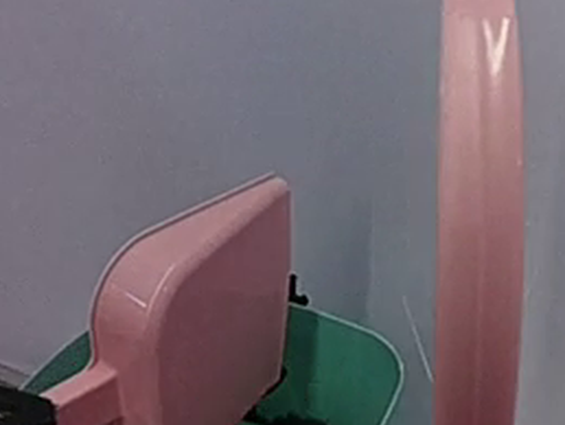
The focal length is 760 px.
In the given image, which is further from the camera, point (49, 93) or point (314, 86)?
point (49, 93)

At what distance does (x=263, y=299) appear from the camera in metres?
0.40

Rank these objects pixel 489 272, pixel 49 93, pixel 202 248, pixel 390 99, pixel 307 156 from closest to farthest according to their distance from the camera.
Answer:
pixel 489 272 < pixel 202 248 < pixel 390 99 < pixel 307 156 < pixel 49 93

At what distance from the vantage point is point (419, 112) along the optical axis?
508 mm

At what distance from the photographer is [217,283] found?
1.171ft

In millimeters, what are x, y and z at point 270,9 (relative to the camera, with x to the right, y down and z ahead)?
(-11, -142, 520)

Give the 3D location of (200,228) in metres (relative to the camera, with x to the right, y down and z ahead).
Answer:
(-0.038, 0.008, 0.351)

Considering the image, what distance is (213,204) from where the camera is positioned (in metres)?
0.37

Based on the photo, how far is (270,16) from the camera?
523 mm

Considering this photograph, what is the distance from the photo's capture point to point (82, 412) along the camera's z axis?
0.33 meters

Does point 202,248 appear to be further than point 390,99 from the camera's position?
No

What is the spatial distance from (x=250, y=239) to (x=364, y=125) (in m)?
0.19

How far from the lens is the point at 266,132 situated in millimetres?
568

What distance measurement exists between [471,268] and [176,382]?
287 millimetres

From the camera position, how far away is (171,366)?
340mm

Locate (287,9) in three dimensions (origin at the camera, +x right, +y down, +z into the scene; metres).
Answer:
(0.002, -0.141, 0.516)

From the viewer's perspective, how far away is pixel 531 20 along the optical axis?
0.45 meters

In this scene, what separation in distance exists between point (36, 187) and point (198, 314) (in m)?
0.42

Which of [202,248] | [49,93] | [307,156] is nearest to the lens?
[202,248]

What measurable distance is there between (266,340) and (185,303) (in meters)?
0.09

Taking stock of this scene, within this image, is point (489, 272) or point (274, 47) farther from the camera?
point (274, 47)

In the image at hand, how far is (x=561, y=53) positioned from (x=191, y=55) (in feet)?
0.90

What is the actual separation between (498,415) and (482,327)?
12 mm
